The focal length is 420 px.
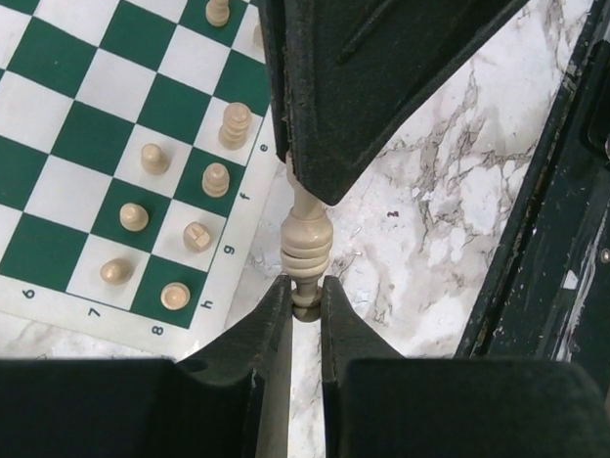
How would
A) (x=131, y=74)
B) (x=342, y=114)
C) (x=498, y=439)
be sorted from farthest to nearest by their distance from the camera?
(x=131, y=74), (x=342, y=114), (x=498, y=439)

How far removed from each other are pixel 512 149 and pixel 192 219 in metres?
0.263

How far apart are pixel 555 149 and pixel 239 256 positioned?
0.938 ft

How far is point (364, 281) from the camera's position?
30.2 cm

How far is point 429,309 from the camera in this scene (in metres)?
0.313

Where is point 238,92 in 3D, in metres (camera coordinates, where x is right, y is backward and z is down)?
(-0.045, -0.292, -0.093)

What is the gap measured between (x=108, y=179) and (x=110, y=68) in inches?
2.80

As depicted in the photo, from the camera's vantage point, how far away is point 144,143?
274 mm

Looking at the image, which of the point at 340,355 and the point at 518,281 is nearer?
the point at 340,355

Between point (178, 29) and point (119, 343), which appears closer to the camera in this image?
point (119, 343)

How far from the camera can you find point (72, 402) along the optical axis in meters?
0.033

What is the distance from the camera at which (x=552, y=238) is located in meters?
0.346

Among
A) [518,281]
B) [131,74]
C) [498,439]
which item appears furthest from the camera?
[518,281]

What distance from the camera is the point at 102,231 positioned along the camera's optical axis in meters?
0.263

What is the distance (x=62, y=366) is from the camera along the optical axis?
35 mm

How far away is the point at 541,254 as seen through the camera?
0.342m

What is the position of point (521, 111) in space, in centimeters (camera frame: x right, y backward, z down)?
(18.6, -35.1, -10.1)

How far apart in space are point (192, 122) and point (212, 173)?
0.186 ft

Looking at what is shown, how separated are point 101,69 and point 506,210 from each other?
1.024ft

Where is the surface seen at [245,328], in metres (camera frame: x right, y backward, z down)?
(-0.013, -0.098, 0.023)

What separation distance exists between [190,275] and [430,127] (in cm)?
21.0

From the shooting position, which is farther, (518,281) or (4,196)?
(518,281)

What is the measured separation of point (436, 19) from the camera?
0.099 meters
